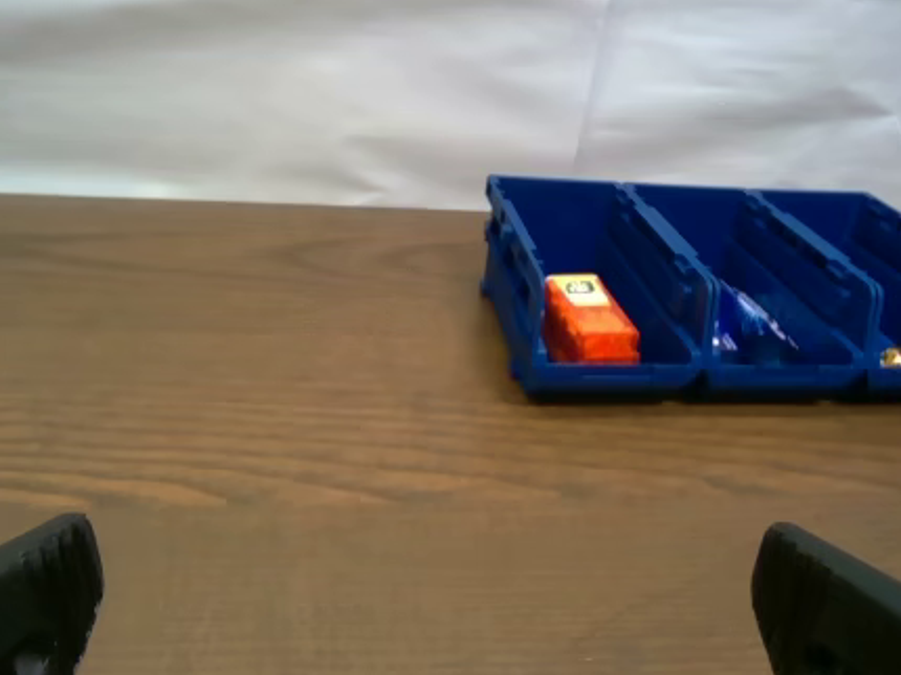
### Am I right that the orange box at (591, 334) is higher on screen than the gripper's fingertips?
yes

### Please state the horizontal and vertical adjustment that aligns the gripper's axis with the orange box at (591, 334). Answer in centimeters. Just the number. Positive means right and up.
(8.4, -11.0)

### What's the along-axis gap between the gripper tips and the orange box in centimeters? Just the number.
27.5

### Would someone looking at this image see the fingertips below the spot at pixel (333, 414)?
yes

